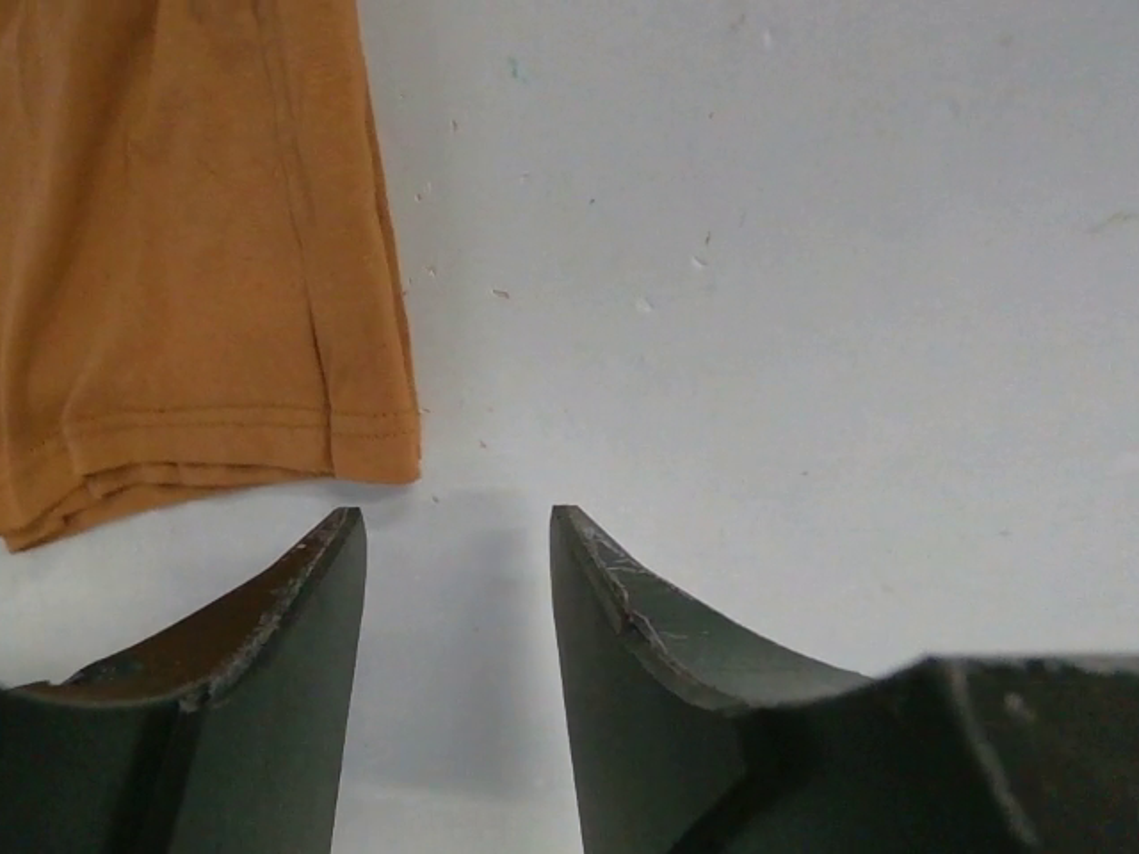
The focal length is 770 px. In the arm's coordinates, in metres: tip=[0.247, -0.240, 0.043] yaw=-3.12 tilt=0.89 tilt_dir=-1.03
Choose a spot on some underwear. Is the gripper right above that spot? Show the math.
Underwear: pixel (166, 267)
Where the gripper would land: (530, 495)
Error right in the image ~ -0.107 m
Error up in the image ~ 0.055 m
Image right, in the arm's axes = (cos(yaw), sin(yaw)) = (cos(-3.12), sin(-3.12)) = (-1.000, -0.022)
Image up, in the arm's axes = (-sin(yaw), cos(yaw)) = (0.022, -1.000)
Move = error right * image right + error up * image up = -0.107 * (-1.000, -0.022) + 0.055 * (0.022, -1.000) = (0.108, -0.053) m
Goal = tip + move = (0.247, -0.240) + (0.108, -0.053) = (0.355, -0.293) m
Distance to move = sqrt(0.108**2 + (-0.053)**2) = 0.120 m
Lined up (within 0.02 m)? 0.120 >= 0.02, so no
